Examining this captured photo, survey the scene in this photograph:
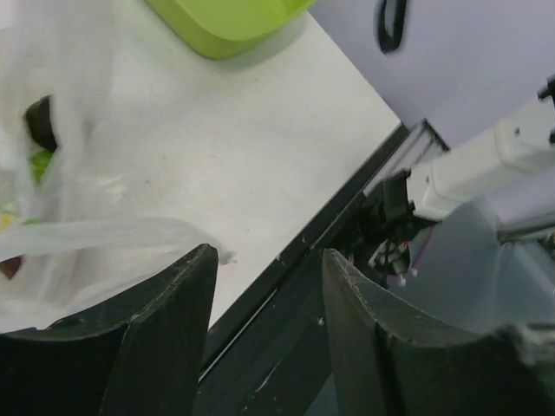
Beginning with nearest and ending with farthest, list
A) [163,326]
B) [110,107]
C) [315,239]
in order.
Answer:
[163,326] < [110,107] < [315,239]

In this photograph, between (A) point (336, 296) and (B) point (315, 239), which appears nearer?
(A) point (336, 296)

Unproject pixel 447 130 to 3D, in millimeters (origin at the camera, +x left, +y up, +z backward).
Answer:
(-344, 157, -756)

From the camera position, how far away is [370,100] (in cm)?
72.7

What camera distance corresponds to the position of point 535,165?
35.0 centimetres

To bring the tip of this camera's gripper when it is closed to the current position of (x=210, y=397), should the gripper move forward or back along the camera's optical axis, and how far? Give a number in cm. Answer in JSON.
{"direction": "forward", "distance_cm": 29.0}

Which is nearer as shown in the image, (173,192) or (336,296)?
(336,296)

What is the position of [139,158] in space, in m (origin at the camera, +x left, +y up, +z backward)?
(0.182, 0.066, -0.495)

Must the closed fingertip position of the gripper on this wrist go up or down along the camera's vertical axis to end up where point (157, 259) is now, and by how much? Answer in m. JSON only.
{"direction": "down", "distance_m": 0.045}

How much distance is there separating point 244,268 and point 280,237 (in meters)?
0.074

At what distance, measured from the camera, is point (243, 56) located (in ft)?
2.040

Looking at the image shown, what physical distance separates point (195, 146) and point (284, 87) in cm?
20.6

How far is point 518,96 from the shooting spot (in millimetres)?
637

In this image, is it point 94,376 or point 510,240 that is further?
point 510,240

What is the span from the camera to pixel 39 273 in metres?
0.383

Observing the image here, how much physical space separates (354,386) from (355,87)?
0.707 meters

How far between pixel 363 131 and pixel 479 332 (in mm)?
418

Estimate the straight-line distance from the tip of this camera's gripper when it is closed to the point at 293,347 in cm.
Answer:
39.2

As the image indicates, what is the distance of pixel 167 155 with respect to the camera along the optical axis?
51.3cm

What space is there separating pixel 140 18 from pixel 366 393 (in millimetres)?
624

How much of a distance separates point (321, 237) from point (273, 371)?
8.13 inches

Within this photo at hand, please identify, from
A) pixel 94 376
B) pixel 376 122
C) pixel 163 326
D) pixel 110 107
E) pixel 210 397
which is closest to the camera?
pixel 94 376

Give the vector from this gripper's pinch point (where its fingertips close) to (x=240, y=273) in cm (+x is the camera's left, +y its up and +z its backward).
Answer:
(4.6, -7.0, -35.8)

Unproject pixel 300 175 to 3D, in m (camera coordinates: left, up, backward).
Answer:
(-0.037, 0.052, -0.599)

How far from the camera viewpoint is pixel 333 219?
1.975 ft

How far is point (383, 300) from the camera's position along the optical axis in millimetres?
91

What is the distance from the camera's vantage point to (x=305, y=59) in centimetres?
68.3
